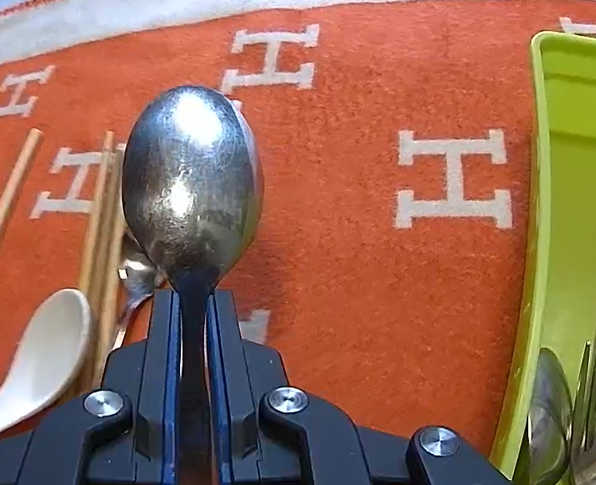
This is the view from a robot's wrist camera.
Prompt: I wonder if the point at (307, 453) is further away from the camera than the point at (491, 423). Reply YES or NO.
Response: NO

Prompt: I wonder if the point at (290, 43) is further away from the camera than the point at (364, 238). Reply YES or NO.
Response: YES

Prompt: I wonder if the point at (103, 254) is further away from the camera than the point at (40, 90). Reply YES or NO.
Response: NO

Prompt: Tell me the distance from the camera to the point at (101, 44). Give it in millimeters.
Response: 273 millimeters

